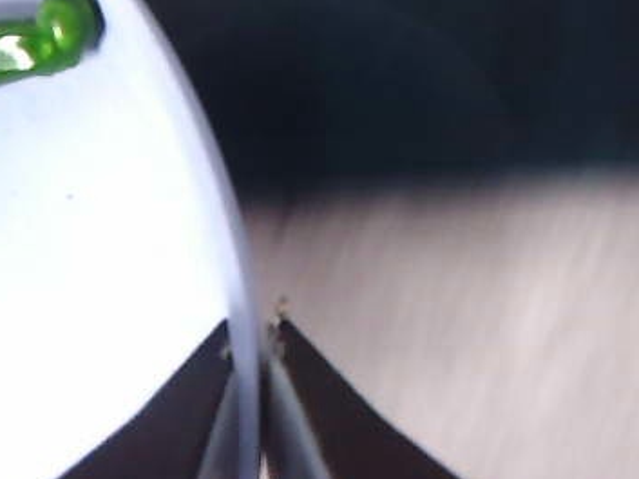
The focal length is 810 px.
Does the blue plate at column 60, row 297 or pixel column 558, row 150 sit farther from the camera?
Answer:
Pixel column 558, row 150.
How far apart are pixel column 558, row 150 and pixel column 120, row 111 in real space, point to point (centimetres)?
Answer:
10.3 cm.
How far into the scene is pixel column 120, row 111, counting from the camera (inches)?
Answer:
5.5 in.
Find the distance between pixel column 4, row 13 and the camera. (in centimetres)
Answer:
14.4 cm.
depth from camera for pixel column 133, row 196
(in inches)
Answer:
5.6 in.
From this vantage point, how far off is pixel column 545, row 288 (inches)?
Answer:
7.8 in.
